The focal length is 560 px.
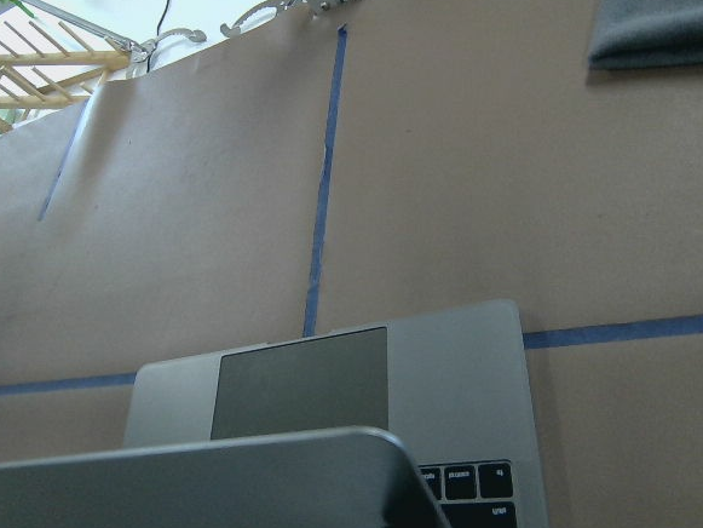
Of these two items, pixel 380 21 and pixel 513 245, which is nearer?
pixel 513 245

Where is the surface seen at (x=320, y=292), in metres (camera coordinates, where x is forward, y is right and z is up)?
(0.416, -0.023, -0.021)

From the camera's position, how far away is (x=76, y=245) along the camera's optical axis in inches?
23.78

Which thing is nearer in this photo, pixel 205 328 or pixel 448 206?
pixel 448 206

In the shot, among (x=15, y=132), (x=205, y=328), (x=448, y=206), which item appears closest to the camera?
(x=448, y=206)

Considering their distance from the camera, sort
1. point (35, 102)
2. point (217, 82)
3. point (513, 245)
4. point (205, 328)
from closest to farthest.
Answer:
point (513, 245)
point (205, 328)
point (217, 82)
point (35, 102)

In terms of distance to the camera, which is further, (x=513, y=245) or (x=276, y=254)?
(x=276, y=254)

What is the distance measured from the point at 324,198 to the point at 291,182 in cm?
4.5

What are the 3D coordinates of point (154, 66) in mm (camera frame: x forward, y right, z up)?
(908, -320, 321)

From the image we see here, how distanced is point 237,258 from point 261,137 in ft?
0.434

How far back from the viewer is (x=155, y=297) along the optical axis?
1.650 ft

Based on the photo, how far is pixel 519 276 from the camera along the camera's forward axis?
34.7 cm

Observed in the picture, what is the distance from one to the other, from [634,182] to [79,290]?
19.87 inches

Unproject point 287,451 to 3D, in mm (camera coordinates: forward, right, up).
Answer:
(130, -15, -43)

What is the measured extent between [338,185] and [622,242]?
22.1cm

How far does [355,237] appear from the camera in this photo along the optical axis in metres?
0.424

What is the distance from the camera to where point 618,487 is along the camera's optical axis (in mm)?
272

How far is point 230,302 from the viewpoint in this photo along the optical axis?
0.456 m

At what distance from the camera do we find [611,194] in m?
0.343

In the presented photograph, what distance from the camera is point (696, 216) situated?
313mm

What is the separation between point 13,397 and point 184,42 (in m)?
0.605

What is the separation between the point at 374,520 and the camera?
14.7cm

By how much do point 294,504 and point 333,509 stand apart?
0.035 feet
